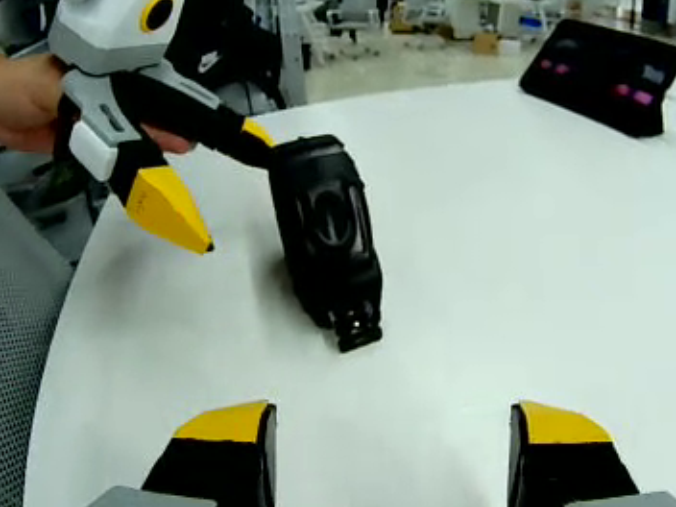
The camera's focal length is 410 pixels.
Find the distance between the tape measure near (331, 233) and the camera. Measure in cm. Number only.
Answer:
19.6
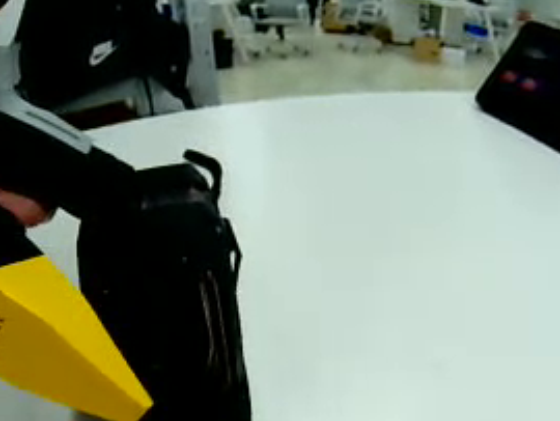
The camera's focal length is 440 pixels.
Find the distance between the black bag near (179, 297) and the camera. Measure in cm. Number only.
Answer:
12.1
